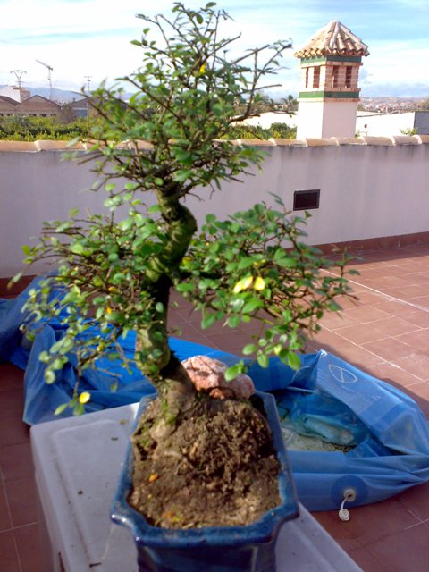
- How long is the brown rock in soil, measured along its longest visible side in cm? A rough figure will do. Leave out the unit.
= 8
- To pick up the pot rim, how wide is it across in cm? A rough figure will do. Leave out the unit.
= 15
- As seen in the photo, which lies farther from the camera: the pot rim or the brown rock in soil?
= brown rock in soil
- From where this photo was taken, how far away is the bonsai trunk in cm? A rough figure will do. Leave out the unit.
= 76
